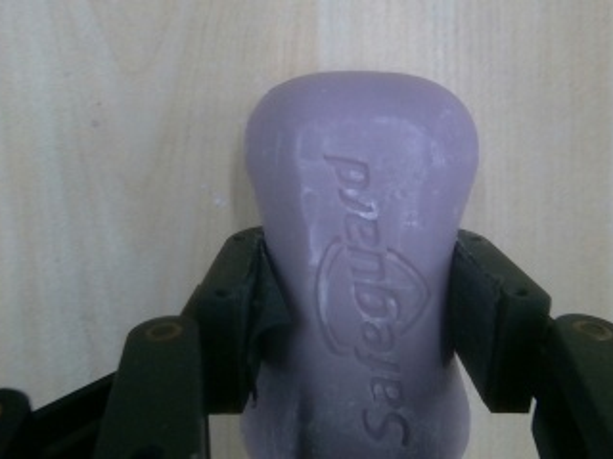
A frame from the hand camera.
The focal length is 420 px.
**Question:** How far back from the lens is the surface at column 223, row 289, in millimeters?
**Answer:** about 71 millimeters

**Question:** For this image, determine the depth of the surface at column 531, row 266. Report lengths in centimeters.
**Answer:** about 12.2 centimeters

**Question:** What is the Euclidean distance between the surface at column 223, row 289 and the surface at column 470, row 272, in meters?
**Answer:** about 0.046 meters

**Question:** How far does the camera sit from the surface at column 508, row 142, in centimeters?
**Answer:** about 11.9 centimeters

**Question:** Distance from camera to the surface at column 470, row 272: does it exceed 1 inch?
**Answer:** yes

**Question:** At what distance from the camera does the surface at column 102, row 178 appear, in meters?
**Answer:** about 0.116 meters

